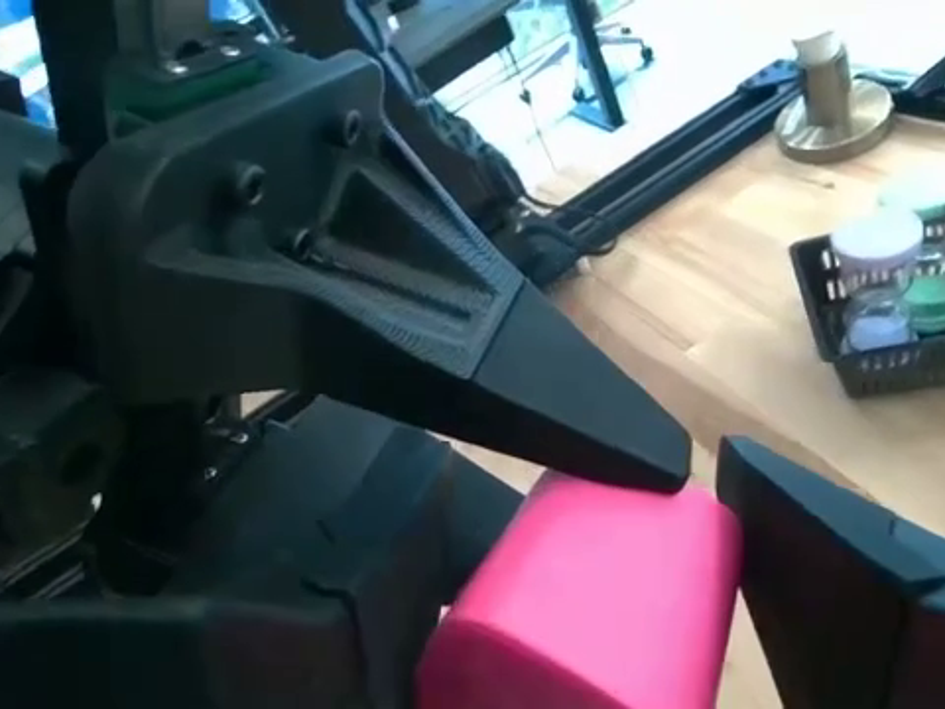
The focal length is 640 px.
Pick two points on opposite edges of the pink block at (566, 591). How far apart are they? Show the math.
True size ≈ 3.6 cm
Edges: (461, 591), (737, 591)
Size in pixels = 737 - 461 = 276 px
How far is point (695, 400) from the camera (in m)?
0.435
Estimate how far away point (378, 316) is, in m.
0.081
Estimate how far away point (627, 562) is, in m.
0.077
